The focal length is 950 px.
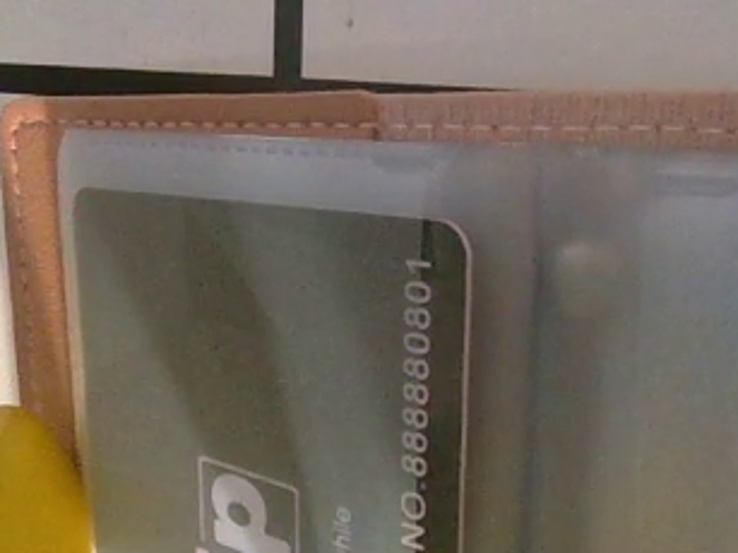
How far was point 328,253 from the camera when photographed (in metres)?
0.09

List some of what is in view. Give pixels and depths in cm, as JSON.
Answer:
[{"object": "silver card", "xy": [270, 407], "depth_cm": 9.7}]

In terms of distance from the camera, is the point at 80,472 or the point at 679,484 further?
the point at 80,472

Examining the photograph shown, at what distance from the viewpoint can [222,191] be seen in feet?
0.32

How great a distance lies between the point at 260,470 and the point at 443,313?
1.14 inches

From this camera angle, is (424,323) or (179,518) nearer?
(424,323)

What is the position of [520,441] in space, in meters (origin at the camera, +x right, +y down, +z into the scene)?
(0.014, 0.015, 0.084)

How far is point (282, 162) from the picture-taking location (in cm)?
9.3

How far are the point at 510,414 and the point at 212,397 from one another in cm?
3.4

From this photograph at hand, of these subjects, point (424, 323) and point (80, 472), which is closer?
point (424, 323)

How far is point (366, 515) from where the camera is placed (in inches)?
3.63

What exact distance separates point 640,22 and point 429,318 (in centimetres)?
3.1

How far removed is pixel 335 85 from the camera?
10.2 cm

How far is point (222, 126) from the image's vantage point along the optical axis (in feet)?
0.35

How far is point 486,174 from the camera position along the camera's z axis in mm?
82

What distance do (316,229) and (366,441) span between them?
0.02 m

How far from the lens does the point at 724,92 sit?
0.254 ft

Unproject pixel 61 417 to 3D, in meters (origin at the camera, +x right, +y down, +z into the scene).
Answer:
(-0.041, 0.019, 0.126)
